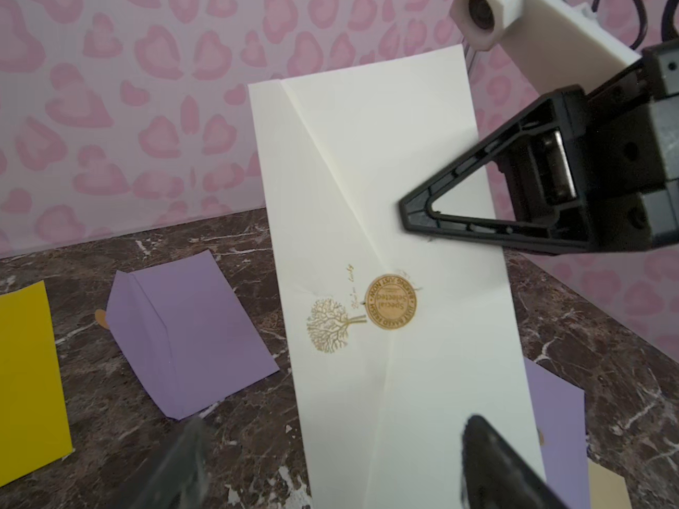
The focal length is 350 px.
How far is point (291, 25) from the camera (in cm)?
55.2
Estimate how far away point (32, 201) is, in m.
0.473
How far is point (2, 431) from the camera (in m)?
0.302
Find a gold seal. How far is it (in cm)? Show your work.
Location: (390, 301)
Edges: (387, 329), (394, 275)
Size in the image = √((394 − 387)² + (329 − 275)²) = 54 px
Physical size ≈ 2.5 cm
Distance = focal length × physical size ÷ size in the image = 350 × 2.5 ÷ 54 = 16.2 cm
